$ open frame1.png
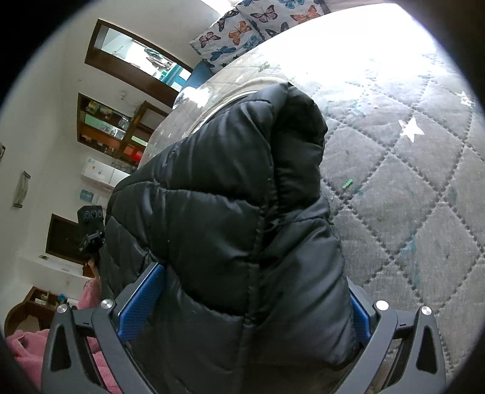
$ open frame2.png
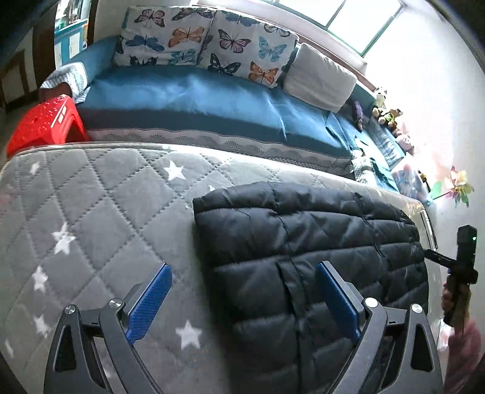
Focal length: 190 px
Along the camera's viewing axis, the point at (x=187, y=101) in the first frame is 51.9 cm out.
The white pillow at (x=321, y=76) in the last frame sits 111.7 cm from the camera.
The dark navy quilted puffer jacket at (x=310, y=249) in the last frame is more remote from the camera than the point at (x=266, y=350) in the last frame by 6.4 cm.
